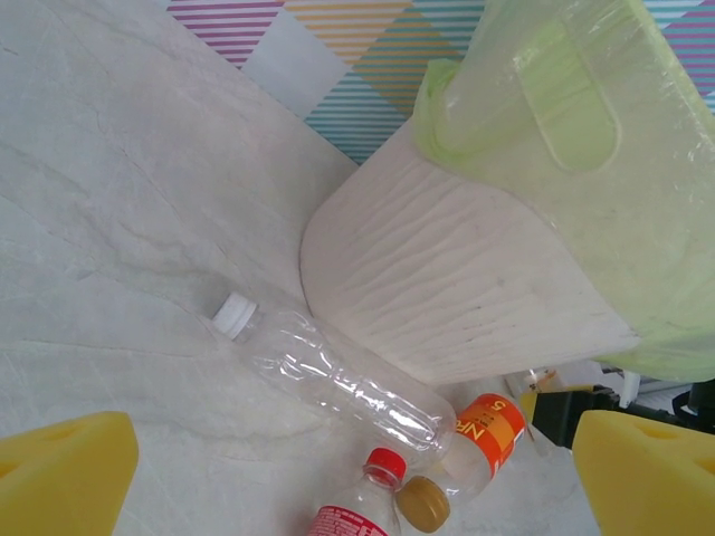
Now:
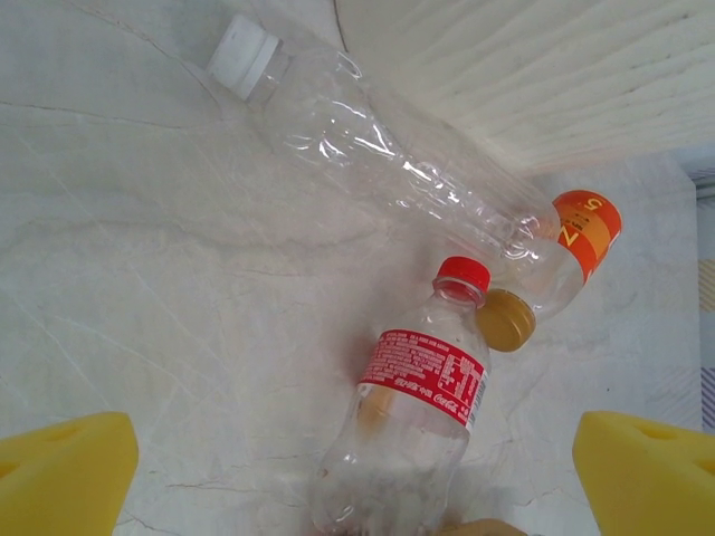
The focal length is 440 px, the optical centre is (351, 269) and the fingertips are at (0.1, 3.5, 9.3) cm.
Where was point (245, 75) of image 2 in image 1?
[233, 326]
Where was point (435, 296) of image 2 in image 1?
[363, 479]
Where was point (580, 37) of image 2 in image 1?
[433, 310]
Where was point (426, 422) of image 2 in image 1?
out of view
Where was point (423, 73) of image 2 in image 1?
[353, 319]
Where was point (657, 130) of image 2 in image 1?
[498, 361]
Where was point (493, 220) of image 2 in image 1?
[405, 422]
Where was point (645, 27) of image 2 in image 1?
[463, 309]
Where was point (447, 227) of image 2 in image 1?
[372, 425]
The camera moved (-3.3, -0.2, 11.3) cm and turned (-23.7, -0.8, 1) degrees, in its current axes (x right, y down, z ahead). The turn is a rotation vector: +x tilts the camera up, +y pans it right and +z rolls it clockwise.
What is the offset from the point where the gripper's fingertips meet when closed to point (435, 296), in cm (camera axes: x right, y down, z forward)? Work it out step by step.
Same point in image 1: (363, 479)
Lens distortion: small
With the camera's turn undone = (363, 479) rotated by (23.7, 0.8, -1) degrees = (370, 283)
Parallax in x = 370 - 435 = -65 px
Pixels from centre = 370 - 351 = 19 px
Depth = (focal length · move right - pixels from centre · move ahead) / parallax = (440 · (-3.3) - 19 · 11.3) / (-65) = (-1452 - 214.7) / (-65) = -1666.7 / (-65) = 25.6 cm
Right of the camera = (x - centre x) · depth / focal length = (435 - 351) · 25.6 / 440 = 4.9 cm
Down from the camera = (y - centre y) · depth / focal length = (296 - 269) · 25.6 / 440 = 1.6 cm
From the fingertips = (right, down, depth) - fingertips = (4.9, 1.6, 25.6) - (0.1, 3.5, 9.3) = (4.8, -1.9, 16.3) cm
Would closing now pinch that exact spot? no
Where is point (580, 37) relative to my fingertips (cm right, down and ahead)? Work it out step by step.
Same point in image 1: (433, 310)
Lens distortion: small
With the camera's turn undone = (433, 310) rotated by (23.7, 0.8, -1) degrees = (443, 121)
Parallax in x = 443 - 580 = -137 px
Pixels from centre = 443 - 351 = 92 px
Depth = (focal length · move right - pixels from centre · move ahead) / parallax = (440 · (-3.3) - 92 · 11.3) / (-137) = (-1452 - 1039.6) / (-137) = -2491.6 / (-137) = 18.2 cm
Right of the camera ≈ 9.6 cm
Down from the camera ≈ -9.7 cm
From the fingertips = (right, down, depth) - fingertips = (9.6, -9.7, 18.2) - (0.1, 3.5, 9.3) = (9.5, -13.2, 8.9) cm
Would closing now pinch that exact spot? no
